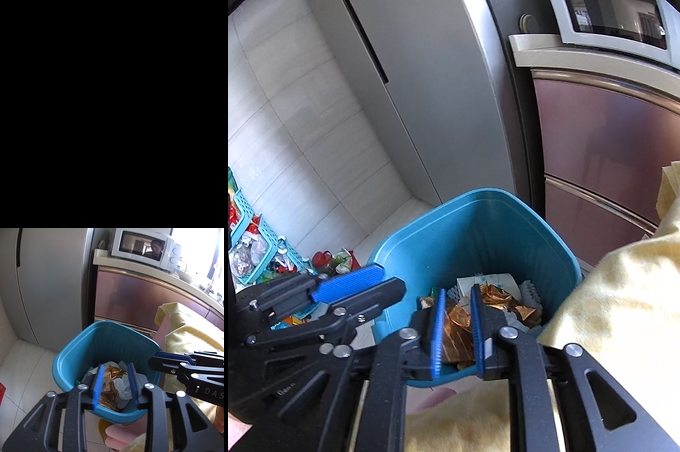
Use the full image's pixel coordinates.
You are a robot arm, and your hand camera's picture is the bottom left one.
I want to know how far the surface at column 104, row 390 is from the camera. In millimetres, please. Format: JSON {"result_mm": 241}
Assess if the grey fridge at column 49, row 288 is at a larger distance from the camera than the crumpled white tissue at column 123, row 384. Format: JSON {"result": true}
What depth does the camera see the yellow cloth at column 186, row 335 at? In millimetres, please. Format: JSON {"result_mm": 203}
